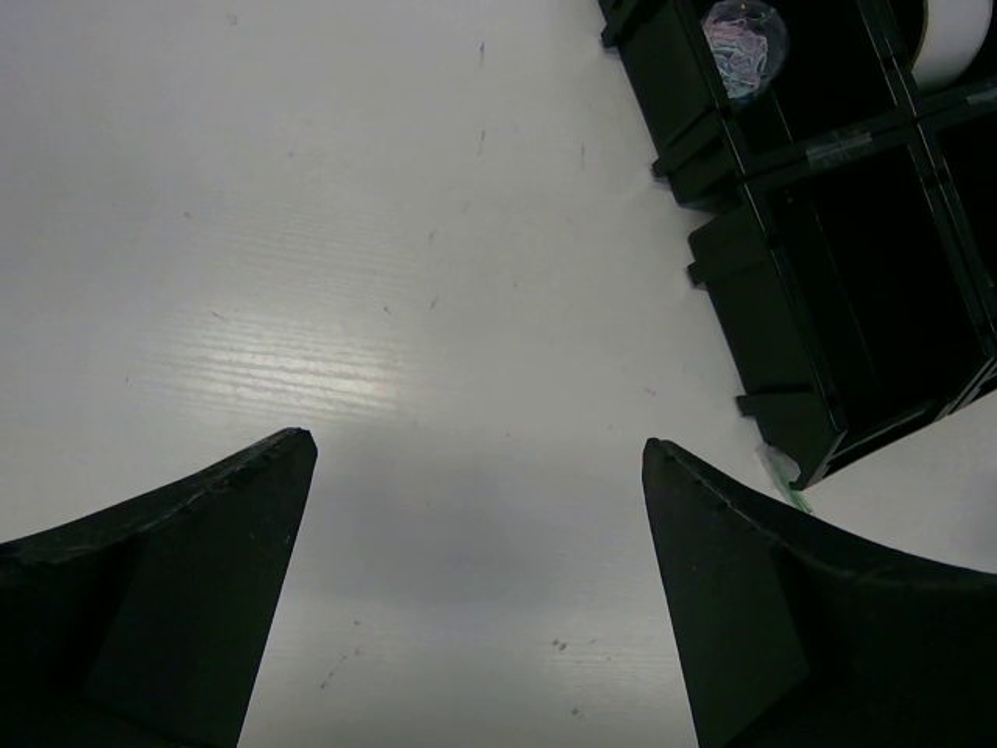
[request] Please say if the tray near (x=748, y=312) is on the left or right of the tool.
[A] left
[B] right
[reply] [B] right
[request] what's the forward distance to the tray near (x=748, y=312) from the fingertips along the approach axis
[A] 0.175 metres
[B] 0.326 metres
[C] 0.051 metres
[D] 0.094 metres
[reply] [A] 0.175 metres
